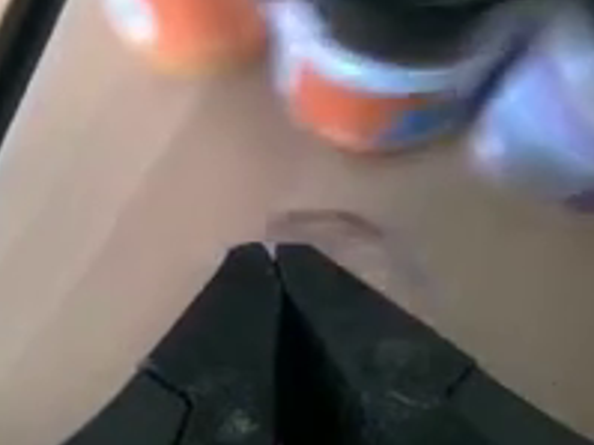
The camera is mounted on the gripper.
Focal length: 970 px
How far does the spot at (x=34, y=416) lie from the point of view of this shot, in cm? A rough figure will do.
About 22 centimeters
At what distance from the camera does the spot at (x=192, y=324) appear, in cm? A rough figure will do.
About 8 centimeters
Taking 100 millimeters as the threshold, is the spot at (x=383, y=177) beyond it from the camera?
Yes
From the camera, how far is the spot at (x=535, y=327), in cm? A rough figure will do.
About 22 centimeters
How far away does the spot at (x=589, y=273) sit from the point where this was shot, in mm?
About 226 millimeters
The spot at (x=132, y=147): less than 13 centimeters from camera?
No
